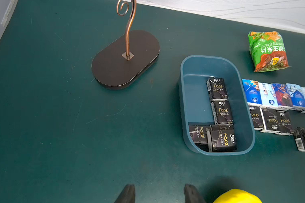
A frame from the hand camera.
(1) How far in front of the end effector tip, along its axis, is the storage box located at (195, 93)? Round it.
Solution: Around 31 centimetres.
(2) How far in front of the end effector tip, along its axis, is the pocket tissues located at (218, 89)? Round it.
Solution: Around 31 centimetres.
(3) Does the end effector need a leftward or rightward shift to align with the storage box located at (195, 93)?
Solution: Right.
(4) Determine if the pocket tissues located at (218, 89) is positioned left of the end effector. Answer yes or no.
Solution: No.
